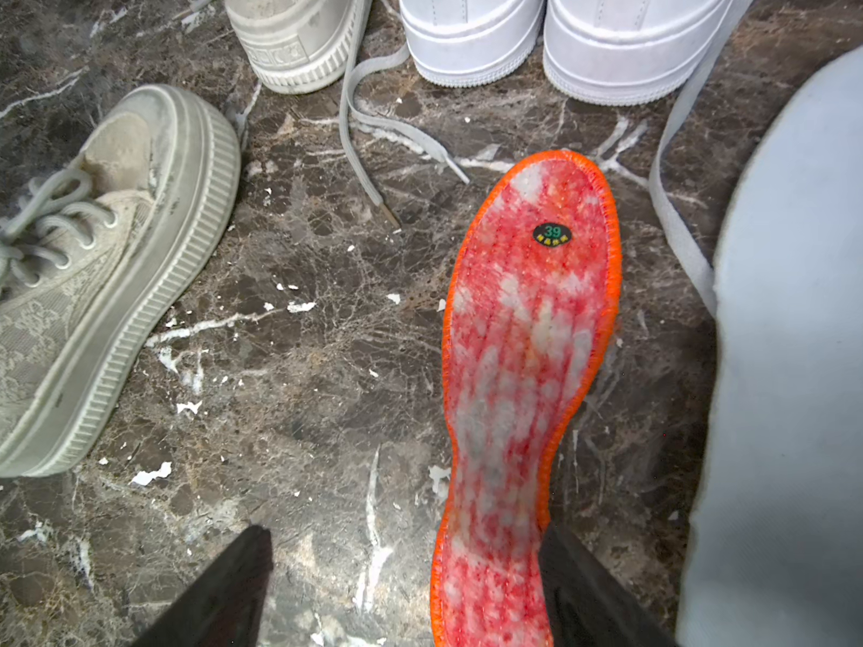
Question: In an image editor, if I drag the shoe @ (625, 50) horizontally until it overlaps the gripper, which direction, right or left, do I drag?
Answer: left

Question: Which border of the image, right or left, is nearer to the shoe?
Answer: right

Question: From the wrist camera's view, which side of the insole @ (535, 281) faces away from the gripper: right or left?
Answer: right

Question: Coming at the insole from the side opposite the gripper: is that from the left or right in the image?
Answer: right

